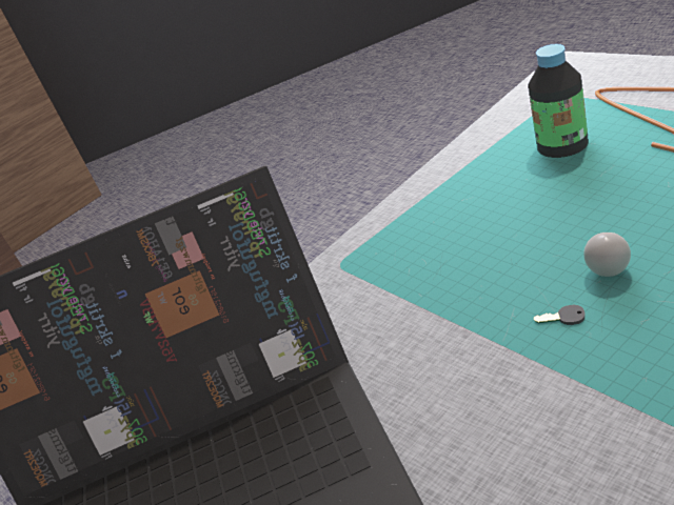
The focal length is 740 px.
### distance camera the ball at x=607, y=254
648 mm

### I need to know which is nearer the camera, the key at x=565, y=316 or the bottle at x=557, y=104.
the key

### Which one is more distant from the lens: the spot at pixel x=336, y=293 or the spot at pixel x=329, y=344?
the spot at pixel x=336, y=293

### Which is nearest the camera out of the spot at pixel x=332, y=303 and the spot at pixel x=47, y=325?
the spot at pixel x=47, y=325

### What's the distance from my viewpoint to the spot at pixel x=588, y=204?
768 mm

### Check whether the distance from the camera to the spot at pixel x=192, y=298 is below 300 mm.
no

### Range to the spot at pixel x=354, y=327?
716 mm

